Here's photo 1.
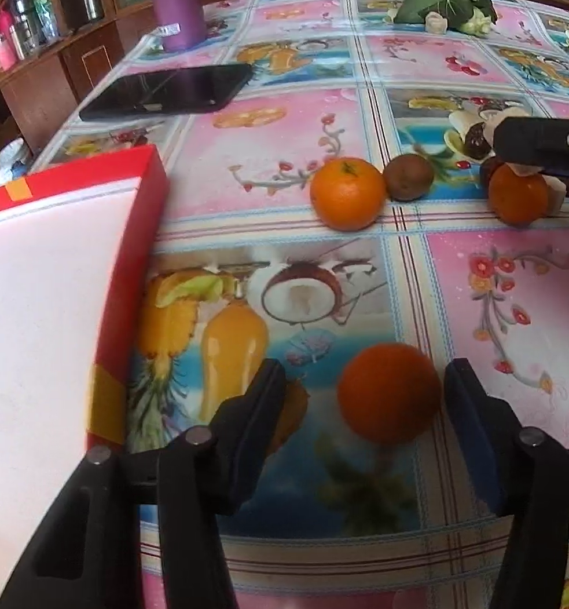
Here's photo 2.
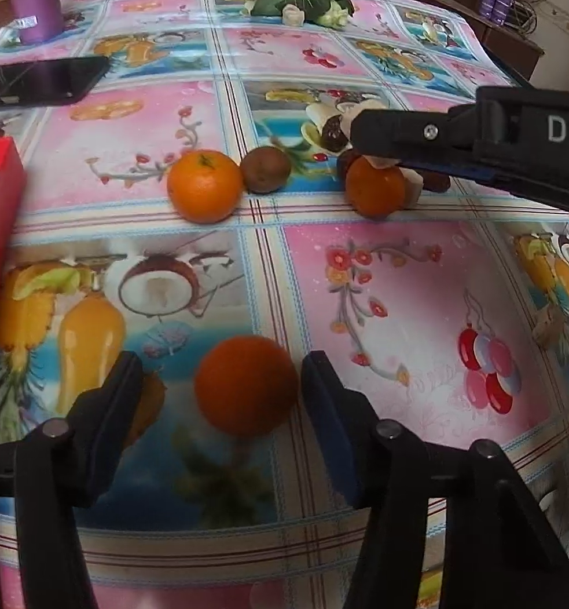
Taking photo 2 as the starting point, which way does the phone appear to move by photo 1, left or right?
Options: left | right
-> right
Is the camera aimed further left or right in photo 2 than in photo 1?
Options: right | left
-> right
